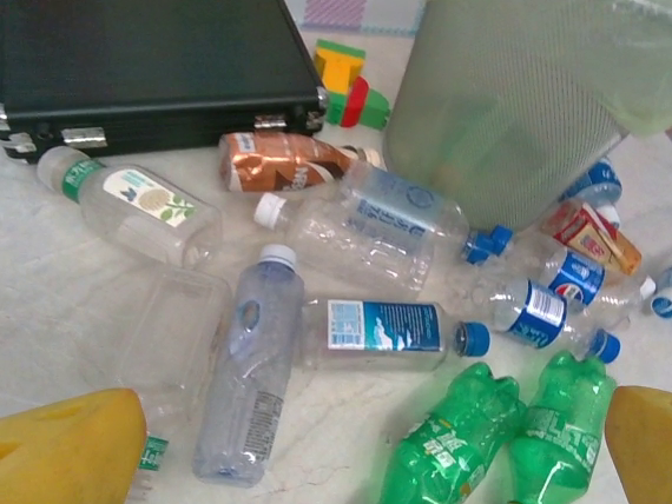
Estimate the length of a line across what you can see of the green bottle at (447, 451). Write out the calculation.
Actual size ≈ 5.5 cm
Opposite edges: (417, 426), (480, 480)
Apparent size = √((480 - 417)² + (480 - 426)²) = 83 px
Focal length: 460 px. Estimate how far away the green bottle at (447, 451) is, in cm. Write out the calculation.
Distance = focal length · actual size / apparent size = 460 · 5.5 / 83 = 30.5 cm
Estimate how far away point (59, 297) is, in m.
0.366
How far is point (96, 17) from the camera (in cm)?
45.9
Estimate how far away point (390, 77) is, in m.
0.645
